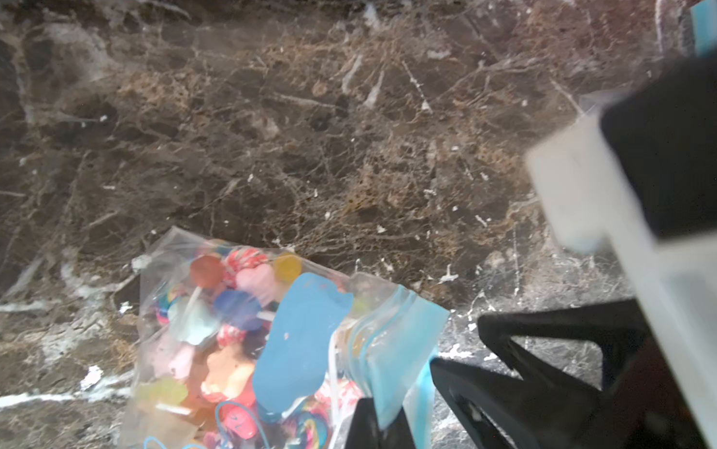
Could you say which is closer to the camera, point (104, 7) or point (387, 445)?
point (387, 445)

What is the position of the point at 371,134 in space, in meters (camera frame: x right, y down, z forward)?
(0.008, -0.051, 0.198)

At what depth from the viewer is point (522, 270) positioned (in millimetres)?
219

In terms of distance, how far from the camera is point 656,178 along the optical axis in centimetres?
5.9

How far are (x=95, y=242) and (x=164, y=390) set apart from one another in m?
0.078

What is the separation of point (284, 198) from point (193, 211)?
4.8 centimetres

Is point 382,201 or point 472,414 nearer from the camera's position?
point 472,414

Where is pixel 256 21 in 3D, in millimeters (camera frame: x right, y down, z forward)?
(-55, -105, 186)

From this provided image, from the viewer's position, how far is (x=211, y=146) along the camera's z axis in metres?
0.182

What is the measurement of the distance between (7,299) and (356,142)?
189 millimetres

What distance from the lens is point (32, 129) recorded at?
0.166 m

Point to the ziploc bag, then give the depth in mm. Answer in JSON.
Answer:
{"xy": [217, 370], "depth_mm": 157}

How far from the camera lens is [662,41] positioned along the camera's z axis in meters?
0.242

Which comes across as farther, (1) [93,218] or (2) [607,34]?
(2) [607,34]

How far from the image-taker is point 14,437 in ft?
0.542

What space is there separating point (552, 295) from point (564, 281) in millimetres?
14

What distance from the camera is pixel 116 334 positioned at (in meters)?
0.173

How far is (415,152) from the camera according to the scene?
0.204 m
